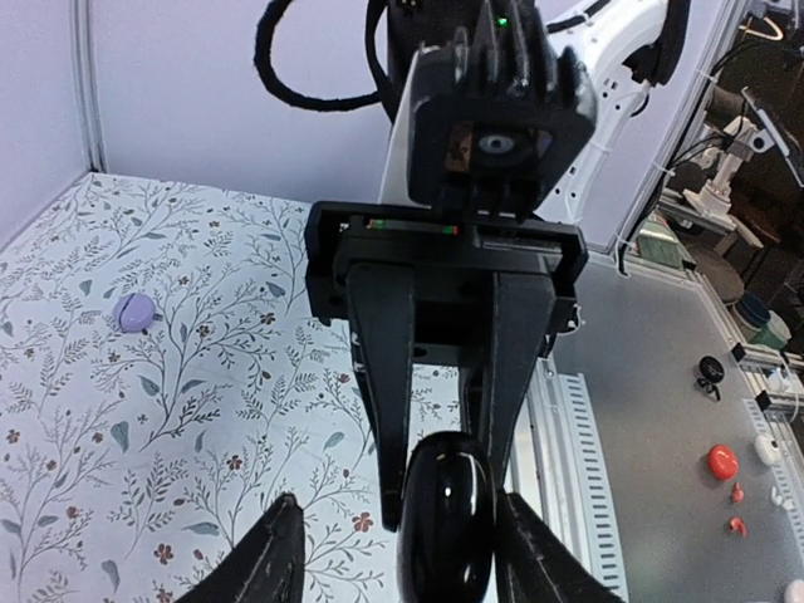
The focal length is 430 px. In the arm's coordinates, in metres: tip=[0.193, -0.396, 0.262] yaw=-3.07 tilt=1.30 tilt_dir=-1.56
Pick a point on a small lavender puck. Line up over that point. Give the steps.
Small lavender puck: at (135, 310)
Going straight down, the gripper lands at: (397, 517)
Error right in the picture ≈ -0.248 m
Error up in the picture ≈ 0.266 m
Picture right, in the arm's axes = (cos(yaw), sin(yaw)) = (cos(-3.07), sin(-3.07)) = (-0.997, -0.072)
Picture up, in the arm's axes = (-sin(yaw), cos(yaw)) = (0.072, -0.997)
Move = error right × picture right + error up × picture up = -0.248 × (-0.997, -0.072) + 0.266 × (0.072, -0.997) = (0.266, -0.247) m
Goal = tip + move = (0.193, -0.396) + (0.266, -0.247) = (0.459, -0.643) m
Distance to move = √(0.266² + (-0.247)²) = 0.363 m
Lined up before the move (within 0.02 m)? 0.363 ≥ 0.02, so no
